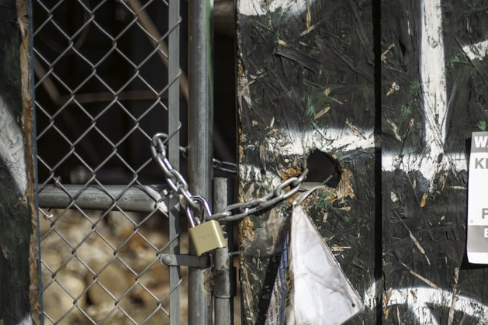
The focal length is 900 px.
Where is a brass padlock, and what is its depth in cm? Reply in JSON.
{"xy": [204, 231], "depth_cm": 164.3}
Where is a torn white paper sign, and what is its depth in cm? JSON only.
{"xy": [302, 302], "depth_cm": 165.5}
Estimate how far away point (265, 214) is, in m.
1.735
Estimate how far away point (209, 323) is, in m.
1.729
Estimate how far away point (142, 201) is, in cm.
169.7
